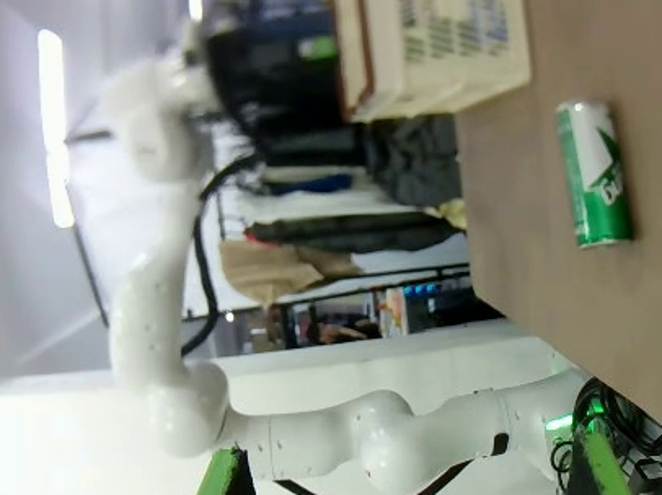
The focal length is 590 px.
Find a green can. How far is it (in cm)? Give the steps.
Location: (595, 171)
Endpoints: (565, 177), (622, 167)
Apparent span = √((622 - 565)² + (177 - 167)²) = 58 px
Actual span ≈ 5.1 cm
Depth = focal length × actual span / apparent span = 590 × 5.1 / 58 = 51.9 cm
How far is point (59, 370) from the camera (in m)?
2.197
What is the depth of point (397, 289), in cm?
254.2
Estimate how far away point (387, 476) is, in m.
0.845
